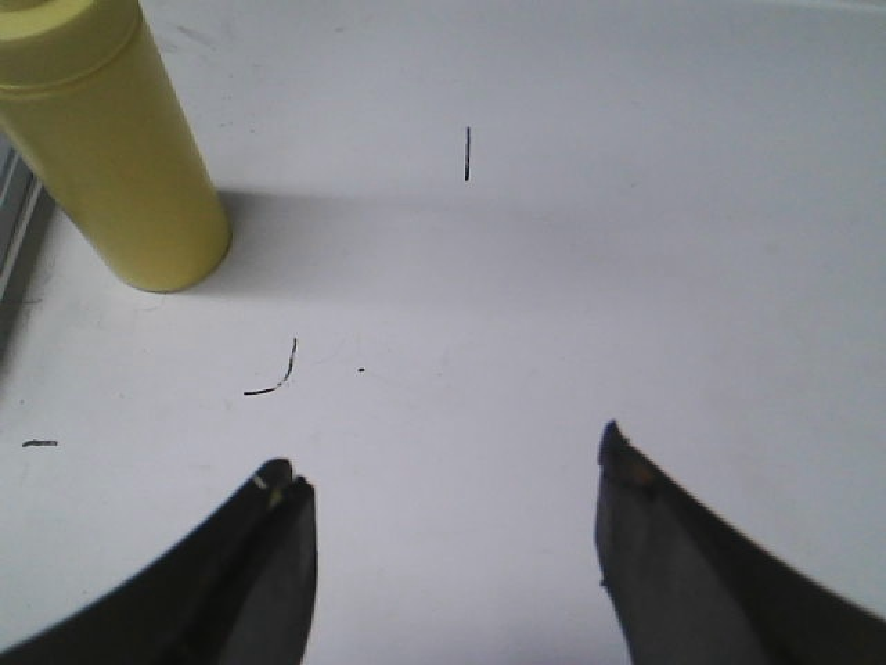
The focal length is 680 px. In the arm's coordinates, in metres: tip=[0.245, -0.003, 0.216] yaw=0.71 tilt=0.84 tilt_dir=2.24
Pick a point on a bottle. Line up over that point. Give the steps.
Bottle: at (116, 146)
Going straight down, the gripper lands at: (438, 606)
Offset right in the image ≈ -0.117 m
Offset up in the image ≈ 0.147 m
Image right, in the arm's axes = (cos(yaw), sin(yaw)) = (cos(0.71), sin(0.71)) = (0.758, 0.652)
Image up, in the arm's axes = (-sin(yaw), cos(yaw)) = (-0.652, 0.758)
Move = offset right × image right + offset up × image up = -0.117 × (0.758, 0.652) + 0.147 × (-0.652, 0.758) = (-0.185, 0.035) m
Goal = tip + move = (0.245, -0.003) + (-0.185, 0.035) = (0.060, 0.032) m
Length of the move = √((-0.185)² + 0.035²) = 0.188 m
Lined up before the move (within 0.02 m)? 0.188 ≥ 0.02, so no
